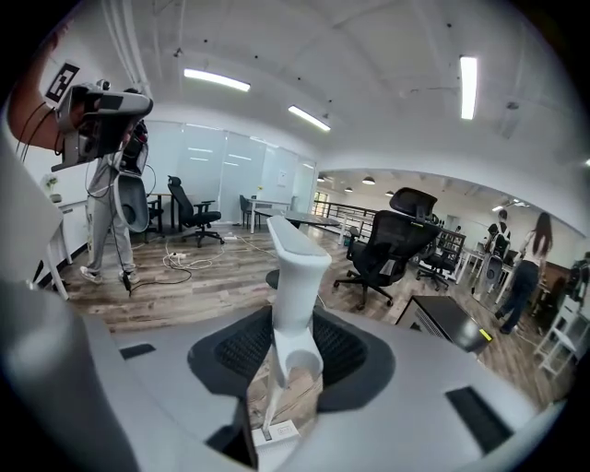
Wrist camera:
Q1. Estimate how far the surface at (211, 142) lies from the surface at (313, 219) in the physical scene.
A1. 3.3 metres

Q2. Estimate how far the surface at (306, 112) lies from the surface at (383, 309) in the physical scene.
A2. 3.7 metres

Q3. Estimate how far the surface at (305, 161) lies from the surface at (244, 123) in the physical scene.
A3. 2.2 metres

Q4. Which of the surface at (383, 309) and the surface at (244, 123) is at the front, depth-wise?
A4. the surface at (383, 309)

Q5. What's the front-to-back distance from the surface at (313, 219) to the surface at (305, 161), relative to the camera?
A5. 3.2 metres

